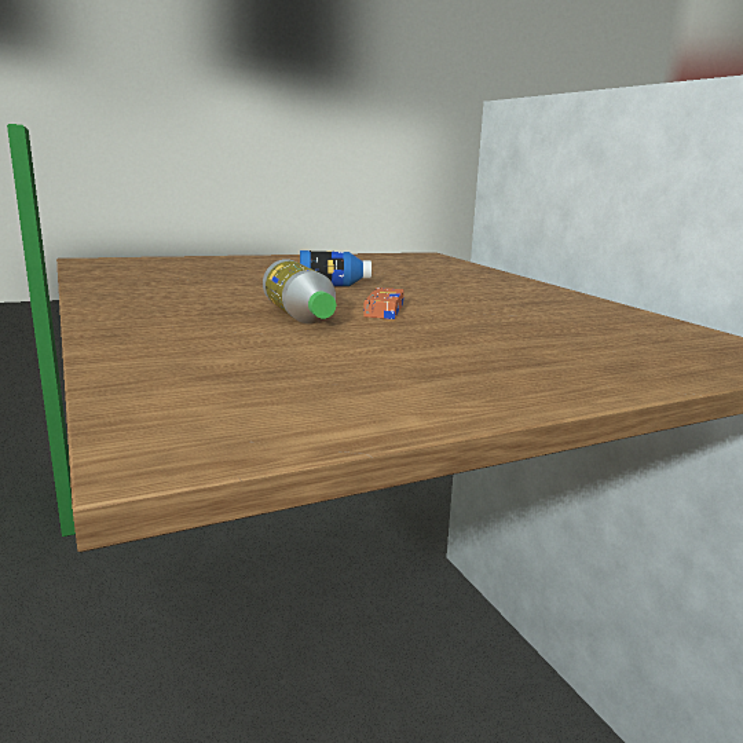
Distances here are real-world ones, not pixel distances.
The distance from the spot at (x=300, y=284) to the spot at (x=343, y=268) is 25.2 cm.
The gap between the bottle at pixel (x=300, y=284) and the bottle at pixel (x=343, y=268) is 11.8 cm.
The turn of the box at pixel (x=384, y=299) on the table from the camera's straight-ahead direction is 9 degrees.
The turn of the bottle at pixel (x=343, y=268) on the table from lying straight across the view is 7 degrees.
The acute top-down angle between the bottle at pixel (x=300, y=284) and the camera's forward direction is 25 degrees.
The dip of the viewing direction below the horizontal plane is 18 degrees.
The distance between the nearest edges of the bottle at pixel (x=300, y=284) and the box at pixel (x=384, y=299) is 4.7 cm.
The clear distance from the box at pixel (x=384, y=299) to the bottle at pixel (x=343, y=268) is 9.8 cm.
